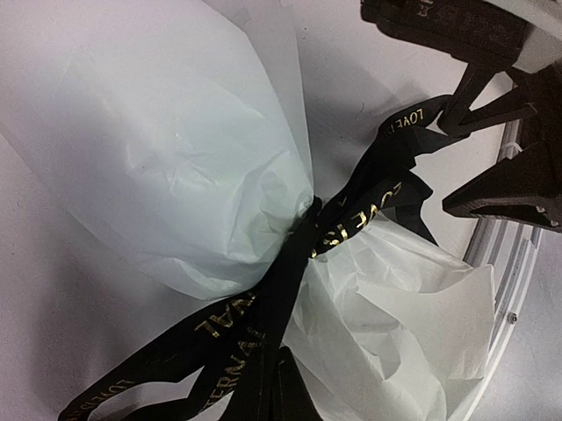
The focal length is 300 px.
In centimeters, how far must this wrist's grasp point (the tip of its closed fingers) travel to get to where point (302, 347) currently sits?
3.0

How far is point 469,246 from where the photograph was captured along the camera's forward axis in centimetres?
22.1

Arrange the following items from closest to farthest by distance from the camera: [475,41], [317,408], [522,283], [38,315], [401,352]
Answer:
[475,41], [401,352], [38,315], [317,408], [522,283]

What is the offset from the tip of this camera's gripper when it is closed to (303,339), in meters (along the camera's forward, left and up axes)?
(0.024, -0.012, -0.005)

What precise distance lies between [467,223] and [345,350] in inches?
7.47

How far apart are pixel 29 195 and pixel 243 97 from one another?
15.8 centimetres

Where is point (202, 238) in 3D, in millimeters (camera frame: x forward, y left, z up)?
(89, 22, -10)

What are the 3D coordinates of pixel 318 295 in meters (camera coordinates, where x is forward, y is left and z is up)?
(0.117, -0.018, -0.036)

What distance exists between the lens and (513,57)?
0.061 metres

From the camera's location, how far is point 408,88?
234 millimetres

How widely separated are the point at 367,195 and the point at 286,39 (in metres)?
0.153

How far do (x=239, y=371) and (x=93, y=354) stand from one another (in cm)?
10.2

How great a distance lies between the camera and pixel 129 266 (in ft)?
0.511

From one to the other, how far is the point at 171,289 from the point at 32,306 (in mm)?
93

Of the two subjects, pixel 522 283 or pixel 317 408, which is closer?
pixel 317 408

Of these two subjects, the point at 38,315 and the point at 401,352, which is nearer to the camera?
the point at 401,352

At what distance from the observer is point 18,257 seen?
137 millimetres

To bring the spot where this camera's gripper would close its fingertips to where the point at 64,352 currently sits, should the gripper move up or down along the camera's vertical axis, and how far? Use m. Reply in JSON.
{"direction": "down", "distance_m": 0.037}

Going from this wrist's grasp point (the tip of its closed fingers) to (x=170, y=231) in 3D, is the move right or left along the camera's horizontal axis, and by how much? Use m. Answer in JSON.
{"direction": "left", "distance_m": 0.031}

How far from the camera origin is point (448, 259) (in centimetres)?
14.5

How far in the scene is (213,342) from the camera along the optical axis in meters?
0.108

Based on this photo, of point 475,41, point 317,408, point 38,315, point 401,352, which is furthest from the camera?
point 317,408

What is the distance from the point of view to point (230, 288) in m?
0.107

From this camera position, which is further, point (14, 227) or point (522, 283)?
point (522, 283)

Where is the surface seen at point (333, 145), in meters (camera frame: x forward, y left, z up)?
(0.202, -0.042, 0.042)

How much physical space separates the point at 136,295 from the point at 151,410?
0.231 feet

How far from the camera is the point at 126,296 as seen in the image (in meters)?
0.152
